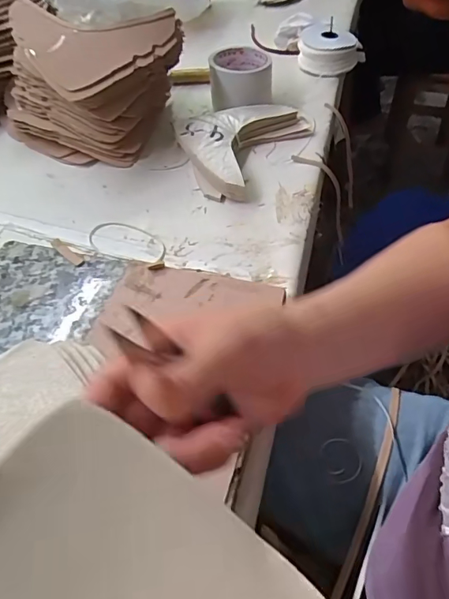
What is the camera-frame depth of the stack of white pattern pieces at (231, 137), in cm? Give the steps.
Edges: (174, 127), (314, 127)
Real span across the view ~ 18.5 cm
Apparent span = 314 - 174 = 140 px
Focal length ~ 460 px
Distance from the camera = focal length * real span / apparent span = 460 * 18.5 / 140 = 60.8 cm
